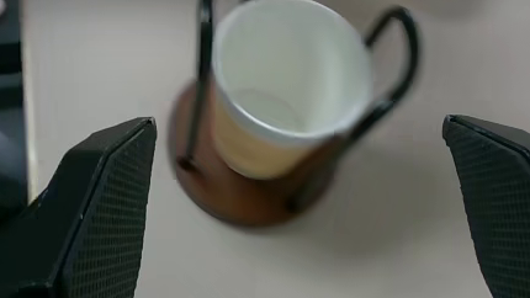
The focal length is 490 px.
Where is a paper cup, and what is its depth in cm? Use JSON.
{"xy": [289, 62], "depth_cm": 26.8}
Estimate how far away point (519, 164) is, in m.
0.08
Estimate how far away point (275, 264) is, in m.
0.27
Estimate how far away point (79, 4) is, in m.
0.33
